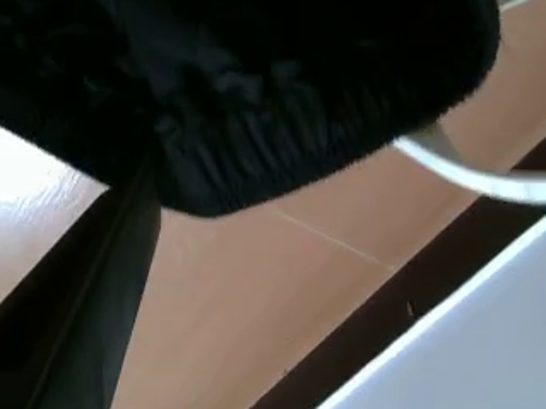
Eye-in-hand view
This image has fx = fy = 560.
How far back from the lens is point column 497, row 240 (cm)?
72.0
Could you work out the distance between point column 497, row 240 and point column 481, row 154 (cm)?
12.1
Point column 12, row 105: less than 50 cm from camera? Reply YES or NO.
YES
